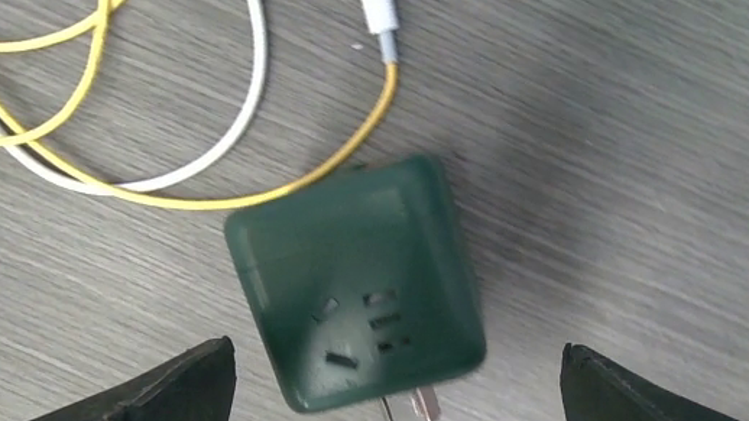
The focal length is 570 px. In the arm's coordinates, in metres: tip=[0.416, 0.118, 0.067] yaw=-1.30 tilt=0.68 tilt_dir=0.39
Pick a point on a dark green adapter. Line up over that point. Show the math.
Dark green adapter: at (356, 275)
Spot straight below the gripper: (395, 354)
Offset right in the picture ≈ -0.008 m
Offset up in the picture ≈ 0.022 m
Picture right, in the arm's axes = (cos(yaw), sin(yaw)) = (cos(-1.30), sin(-1.30)) = (0.267, -0.964)
Picture up, in the arm's axes = (-sin(yaw), cos(yaw)) = (0.964, 0.267)
Move = offset right · picture right + offset up · picture up = -0.008 · (0.267, -0.964) + 0.022 · (0.964, 0.267) = (0.019, 0.014) m
New position = tip + move = (0.416, 0.118) + (0.019, 0.014) = (0.435, 0.132) m
Distance to move = √(0.019² + 0.014²) = 0.024 m
Lined up before moving (within 0.02 m)? 0.024 ≥ 0.02, so no
